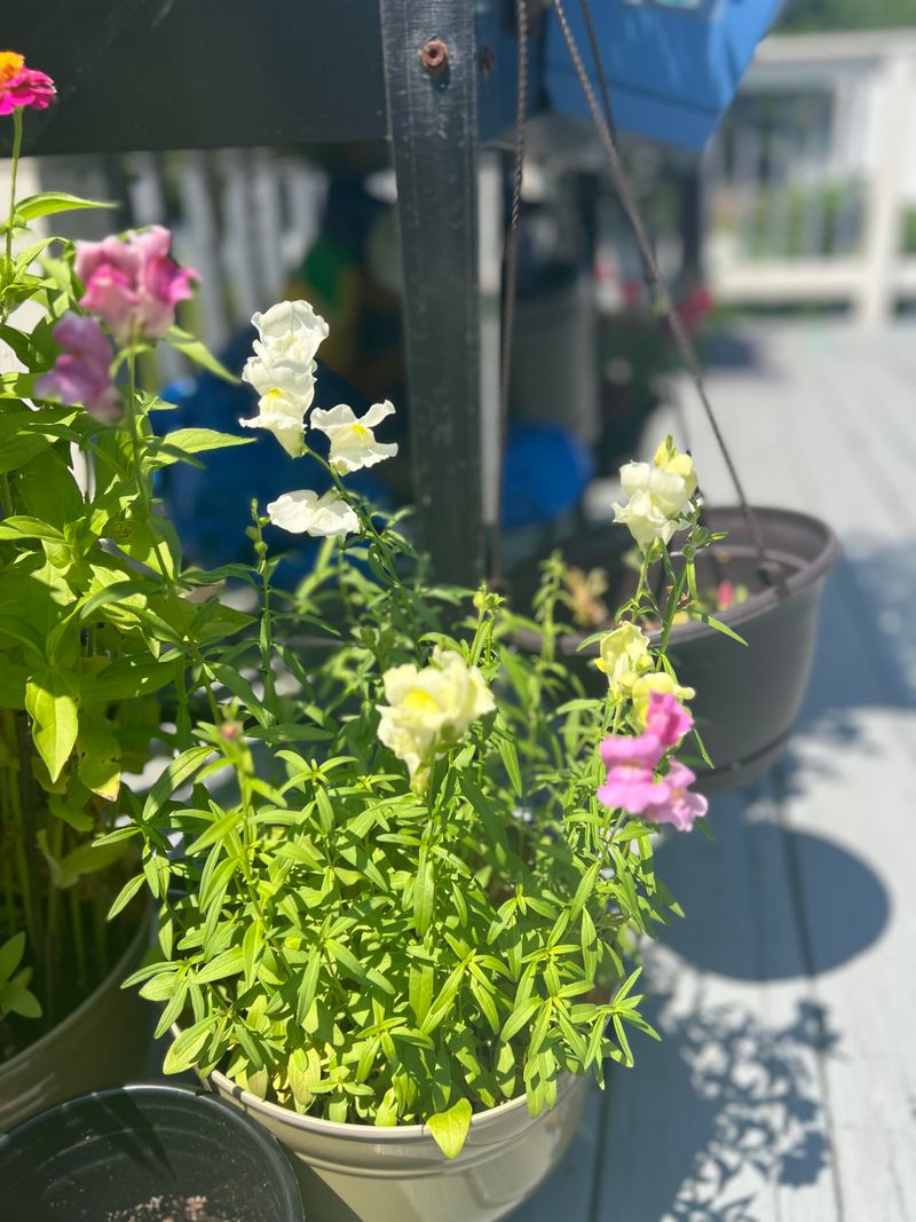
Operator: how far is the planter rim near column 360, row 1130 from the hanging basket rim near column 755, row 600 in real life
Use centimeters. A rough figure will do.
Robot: 49 cm
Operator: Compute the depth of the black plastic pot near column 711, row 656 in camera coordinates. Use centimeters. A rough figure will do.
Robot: 123 cm
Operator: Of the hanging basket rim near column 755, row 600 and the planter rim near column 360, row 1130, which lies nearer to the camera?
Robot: the planter rim
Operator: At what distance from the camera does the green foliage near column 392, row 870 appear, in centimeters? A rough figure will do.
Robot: 108 cm
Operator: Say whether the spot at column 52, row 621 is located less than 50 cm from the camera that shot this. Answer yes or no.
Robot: no
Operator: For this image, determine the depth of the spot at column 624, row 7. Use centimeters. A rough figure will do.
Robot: 139 cm
